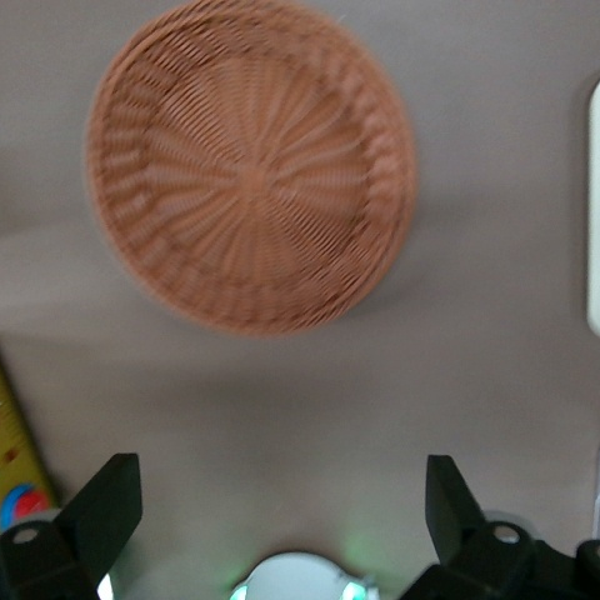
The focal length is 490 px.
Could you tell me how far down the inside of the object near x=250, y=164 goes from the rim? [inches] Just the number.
1.9
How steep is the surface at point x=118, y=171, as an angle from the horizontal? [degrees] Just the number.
59
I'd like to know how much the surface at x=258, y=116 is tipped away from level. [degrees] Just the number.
2
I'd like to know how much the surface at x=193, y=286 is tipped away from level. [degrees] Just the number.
54
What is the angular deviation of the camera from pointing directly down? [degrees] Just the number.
22
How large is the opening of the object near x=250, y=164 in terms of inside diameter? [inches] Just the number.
10.9
